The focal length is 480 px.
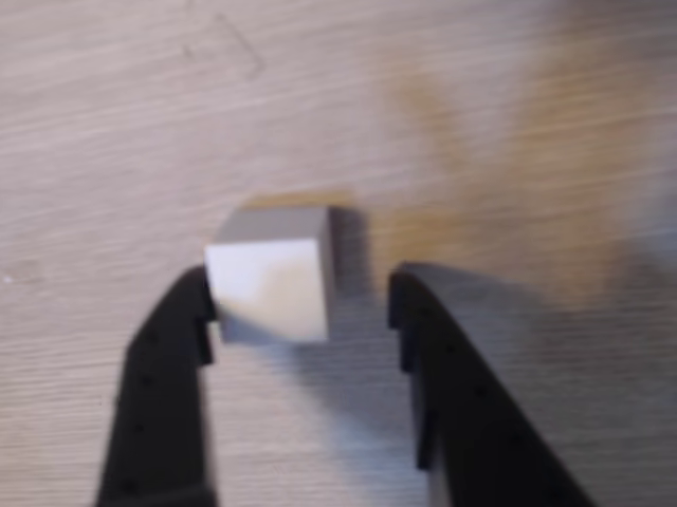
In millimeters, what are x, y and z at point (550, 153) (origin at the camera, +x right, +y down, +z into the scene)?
(67, -26, 132)

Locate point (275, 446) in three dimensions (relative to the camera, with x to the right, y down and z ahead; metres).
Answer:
(-0.019, 0.073, 0.157)

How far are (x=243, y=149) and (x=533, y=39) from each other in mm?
94

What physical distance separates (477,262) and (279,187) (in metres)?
0.063

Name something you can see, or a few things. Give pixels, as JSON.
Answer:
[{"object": "pale block", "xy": [278, 274]}]

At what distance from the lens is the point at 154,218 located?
0.144 meters

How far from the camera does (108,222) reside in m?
0.146

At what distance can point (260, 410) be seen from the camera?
0.506 ft

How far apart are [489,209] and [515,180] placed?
1.2 centimetres

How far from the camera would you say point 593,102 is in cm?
12.7

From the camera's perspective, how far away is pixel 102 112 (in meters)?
0.139

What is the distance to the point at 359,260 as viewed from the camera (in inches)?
5.63

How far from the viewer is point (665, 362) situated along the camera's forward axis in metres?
0.140

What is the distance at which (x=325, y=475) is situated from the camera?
158mm

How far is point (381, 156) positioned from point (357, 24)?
1.57 inches
